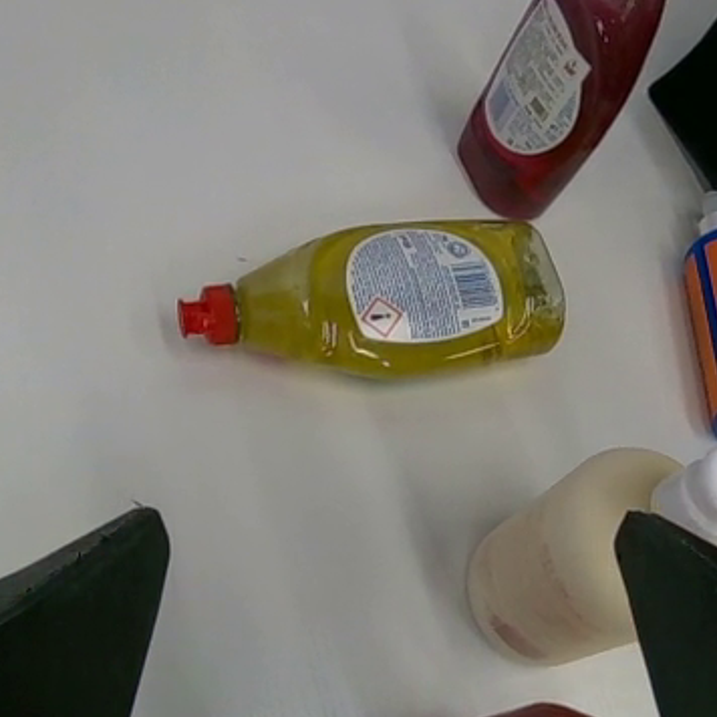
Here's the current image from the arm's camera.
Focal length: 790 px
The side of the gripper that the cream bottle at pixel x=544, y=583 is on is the right.
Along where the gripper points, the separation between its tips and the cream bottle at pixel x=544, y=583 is 81 mm.
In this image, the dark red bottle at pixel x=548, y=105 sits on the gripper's right.
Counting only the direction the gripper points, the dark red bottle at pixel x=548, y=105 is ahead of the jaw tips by 351 mm.
